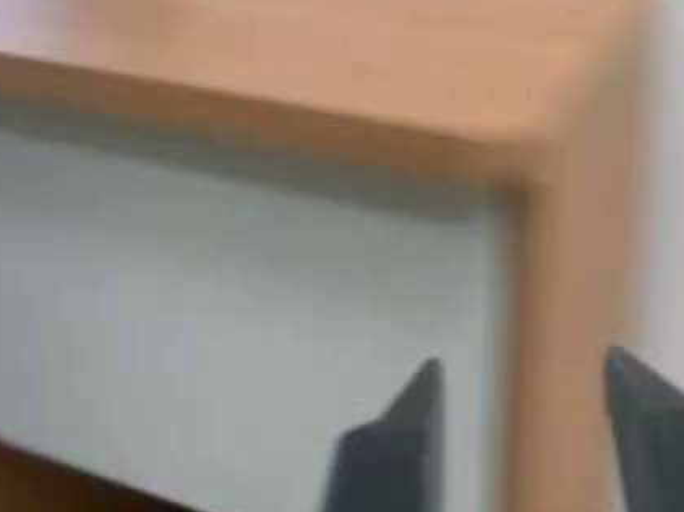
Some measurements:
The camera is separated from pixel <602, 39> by 37 cm.
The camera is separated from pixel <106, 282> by 39 cm.
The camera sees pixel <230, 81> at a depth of 31 cm.
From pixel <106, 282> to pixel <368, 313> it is 13 cm.
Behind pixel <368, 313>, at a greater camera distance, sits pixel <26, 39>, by 5 cm.
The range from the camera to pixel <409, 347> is 32 cm.
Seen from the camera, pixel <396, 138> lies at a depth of 27 cm.
